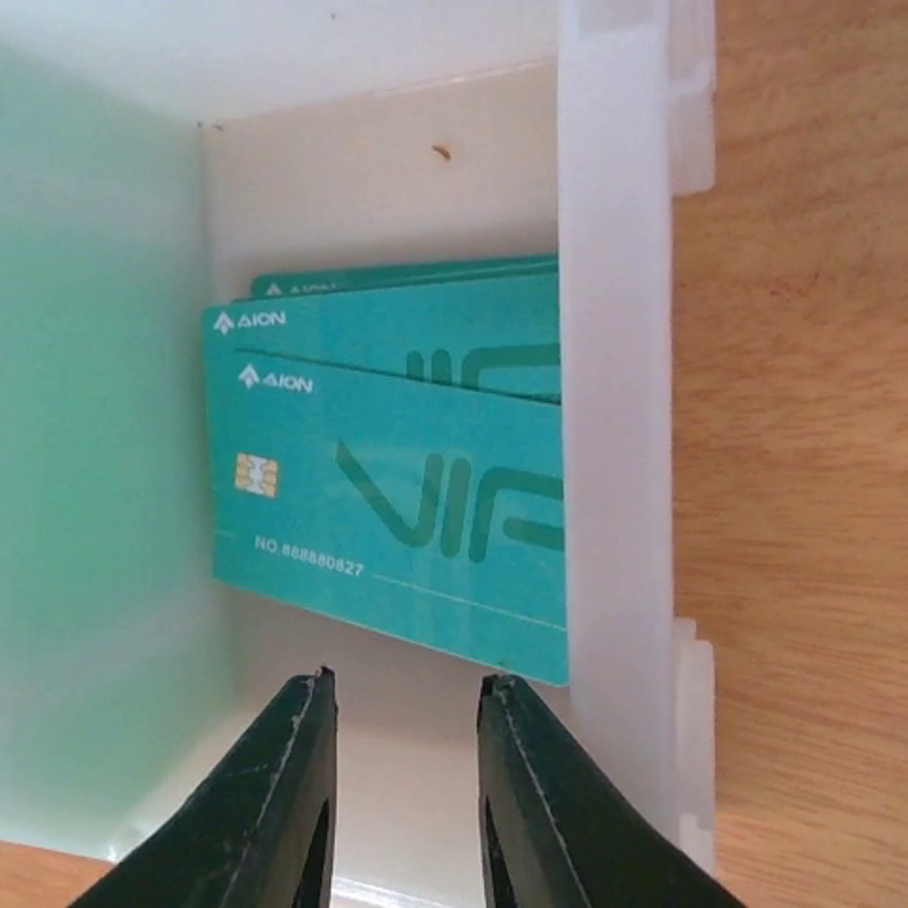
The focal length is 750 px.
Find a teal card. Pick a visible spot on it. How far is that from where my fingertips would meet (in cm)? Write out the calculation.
Where the fingertips would meet: at (406, 712), depth ≈ 9.5 cm
Teal card: at (392, 506), depth ≈ 15.2 cm
Forward = object depth - fingertip depth = 15.2 - 9.5 = 5.7 cm
Right of the fingertips ≈ -0.2 cm
Down from the fingertips ≈ -2.2 cm
Straight-line distance = sqrt(forward^2 + right^2 + down^2) = sqrt(5.7^2 + (-0.2)^2 + (-2.2)^2) = 6.1 cm
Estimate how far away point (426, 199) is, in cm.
15.4
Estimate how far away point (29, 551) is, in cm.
13.3
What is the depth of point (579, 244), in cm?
7.4
